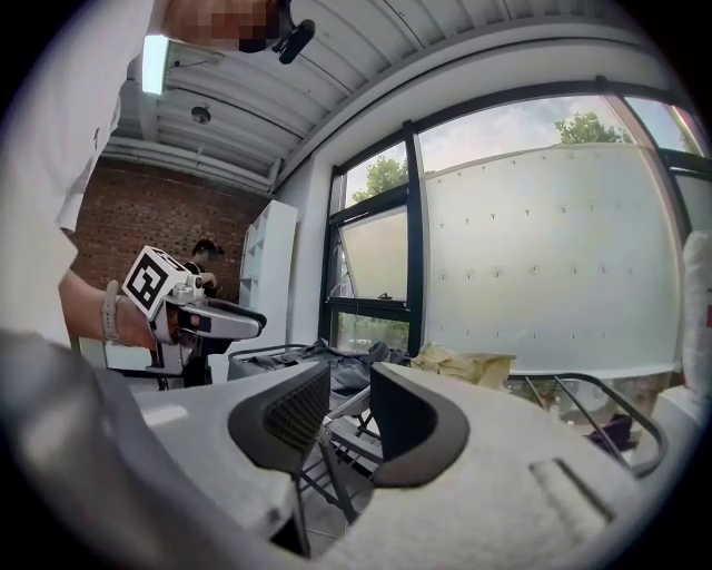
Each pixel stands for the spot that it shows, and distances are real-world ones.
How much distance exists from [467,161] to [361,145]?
0.994m

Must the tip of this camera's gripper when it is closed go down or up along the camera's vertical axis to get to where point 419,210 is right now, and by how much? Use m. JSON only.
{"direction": "up", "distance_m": 0.486}

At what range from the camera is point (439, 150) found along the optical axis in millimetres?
931

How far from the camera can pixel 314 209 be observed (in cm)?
149.9

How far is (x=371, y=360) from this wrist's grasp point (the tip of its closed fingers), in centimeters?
57.9

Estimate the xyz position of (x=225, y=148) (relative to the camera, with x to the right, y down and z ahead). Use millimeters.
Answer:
(-1558, -1632, 1435)

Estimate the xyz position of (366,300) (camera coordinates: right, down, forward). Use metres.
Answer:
(0.104, 0.135, 1.219)

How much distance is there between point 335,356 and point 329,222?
4.182 feet

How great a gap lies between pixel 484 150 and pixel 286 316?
1.927m

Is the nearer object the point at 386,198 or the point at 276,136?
the point at 386,198

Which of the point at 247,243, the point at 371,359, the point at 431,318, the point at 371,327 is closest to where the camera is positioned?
the point at 371,359

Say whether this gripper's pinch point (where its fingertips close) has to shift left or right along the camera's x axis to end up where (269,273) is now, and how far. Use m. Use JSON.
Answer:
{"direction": "left", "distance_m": 0.635}

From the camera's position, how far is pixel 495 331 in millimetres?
689

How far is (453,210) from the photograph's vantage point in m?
0.880

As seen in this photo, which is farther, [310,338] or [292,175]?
[292,175]

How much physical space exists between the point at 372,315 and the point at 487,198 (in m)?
1.039

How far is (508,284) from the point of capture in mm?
663

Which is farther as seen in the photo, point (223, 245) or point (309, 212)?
point (223, 245)

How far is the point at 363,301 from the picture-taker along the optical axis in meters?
1.237

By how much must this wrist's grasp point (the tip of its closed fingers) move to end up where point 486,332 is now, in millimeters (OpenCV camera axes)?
(706, 211, 613)

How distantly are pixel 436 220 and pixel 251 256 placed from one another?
171.2 cm

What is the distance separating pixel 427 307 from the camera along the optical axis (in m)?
0.938

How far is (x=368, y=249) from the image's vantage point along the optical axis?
4.598 feet

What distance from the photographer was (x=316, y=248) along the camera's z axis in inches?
60.08

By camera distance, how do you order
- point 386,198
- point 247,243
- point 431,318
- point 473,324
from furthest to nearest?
1. point 247,243
2. point 386,198
3. point 431,318
4. point 473,324

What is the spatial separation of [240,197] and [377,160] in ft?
5.979

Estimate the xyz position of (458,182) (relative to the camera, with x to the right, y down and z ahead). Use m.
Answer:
(0.662, -0.619, 0.852)
